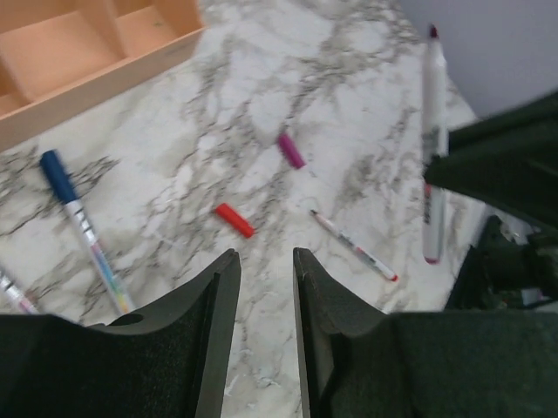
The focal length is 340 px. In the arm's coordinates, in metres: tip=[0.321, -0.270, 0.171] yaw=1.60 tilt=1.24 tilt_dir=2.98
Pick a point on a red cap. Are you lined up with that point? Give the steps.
Red cap: at (223, 209)
Where the gripper would land if lowered vertically: (178, 289)
Gap right in the image ≈ 0.032 m
Gap up in the image ≈ 0.071 m
Image right, in the arm's axes = (cos(yaw), sin(yaw)) = (cos(1.60), sin(1.60)) = (-0.029, 1.000)
Image up, in the arm's axes = (-sin(yaw), cos(yaw)) = (-1.000, -0.029)
Move = gap right × image right + gap up × image up = 0.032 × (-0.029, 1.000) + 0.071 × (-1.000, -0.029) = (-0.072, 0.030) m
Goal = tip + move = (0.321, -0.270) + (-0.072, 0.030) = (0.249, -0.240) m
Length of the move = √((-0.072)² + 0.030²) = 0.078 m
Lined up (within 0.02 m)? 0.078 ≥ 0.02, so no
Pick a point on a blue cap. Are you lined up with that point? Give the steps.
Blue cap: at (51, 165)
Where the gripper would land if lowered vertically: (178, 289)
Gap right in the image ≈ -0.103 m
Gap up in the image ≈ 0.083 m
Image right, in the arm's axes = (cos(yaw), sin(yaw)) = (cos(1.60), sin(1.60)) = (-0.029, 1.000)
Image up, in the arm's axes = (-sin(yaw), cos(yaw)) = (-1.000, -0.029)
Move = gap right × image right + gap up × image up = -0.103 × (-0.029, 1.000) + 0.083 × (-1.000, -0.029) = (-0.080, -0.105) m
Goal = tip + move = (0.321, -0.270) + (-0.080, -0.105) = (0.241, -0.375) m
Length of the move = √((-0.080)² + (-0.105)²) = 0.132 m
Lined up (within 0.02 m)? 0.132 ≥ 0.02, so no
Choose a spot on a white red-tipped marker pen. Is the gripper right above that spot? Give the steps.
White red-tipped marker pen: at (434, 80)
Where the gripper would land if lowered vertically: (178, 289)
Gap right in the image ≈ 0.035 m
Gap up in the image ≈ 0.055 m
Image right, in the arm's axes = (cos(yaw), sin(yaw)) = (cos(1.60), sin(1.60)) = (-0.029, 1.000)
Image up, in the arm's axes = (-sin(yaw), cos(yaw)) = (-1.000, -0.029)
Move = gap right × image right + gap up × image up = 0.035 × (-0.029, 1.000) + 0.055 × (-1.000, -0.029) = (-0.056, 0.033) m
Goal = tip + move = (0.321, -0.270) + (-0.056, 0.033) = (0.265, -0.237) m
Length of the move = √((-0.056)² + 0.033²) = 0.065 m
Lined up (within 0.02 m)? 0.065 ≥ 0.02, so no
